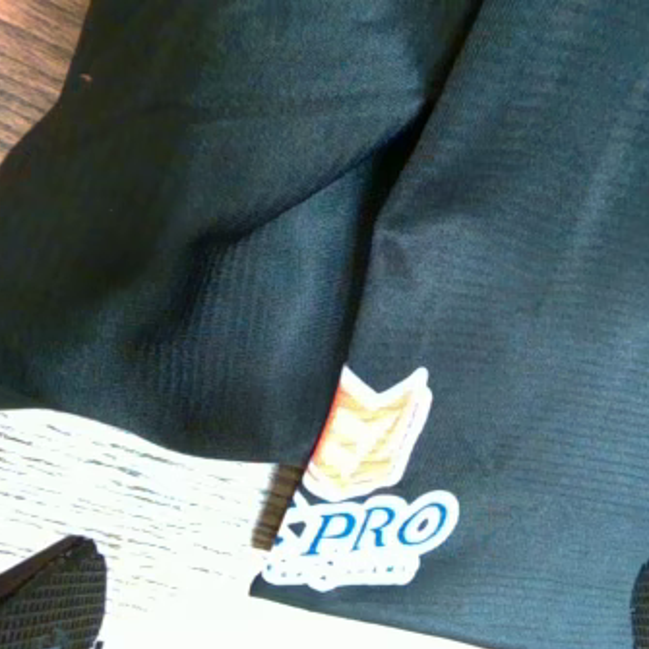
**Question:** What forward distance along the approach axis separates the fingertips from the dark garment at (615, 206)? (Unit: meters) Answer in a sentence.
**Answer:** The gripper's remaining advance to be level with the dark garment at (615, 206) is 0.054 m.

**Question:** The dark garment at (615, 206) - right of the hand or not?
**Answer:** yes

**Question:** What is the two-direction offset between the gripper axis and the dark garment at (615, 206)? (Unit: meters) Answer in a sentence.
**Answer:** The alignment correction needed for the dark garment at (615, 206) in gripper coordinates is 0.049 m to the right and 0.043 m up.

